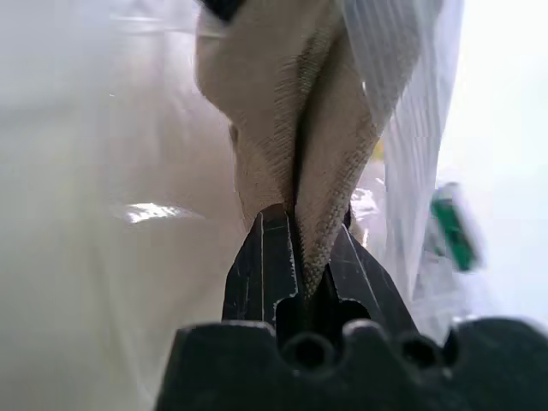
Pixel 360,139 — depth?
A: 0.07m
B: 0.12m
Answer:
A
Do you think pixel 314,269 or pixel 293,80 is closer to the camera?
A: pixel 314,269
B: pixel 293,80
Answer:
A
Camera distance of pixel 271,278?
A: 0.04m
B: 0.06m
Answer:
B
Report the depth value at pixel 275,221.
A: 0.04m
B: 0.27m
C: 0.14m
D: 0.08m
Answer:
D
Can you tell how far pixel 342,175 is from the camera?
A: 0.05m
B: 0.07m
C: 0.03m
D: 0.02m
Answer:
B
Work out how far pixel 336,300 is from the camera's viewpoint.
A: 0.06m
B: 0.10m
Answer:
A
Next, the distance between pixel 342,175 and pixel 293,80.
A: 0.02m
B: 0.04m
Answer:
B
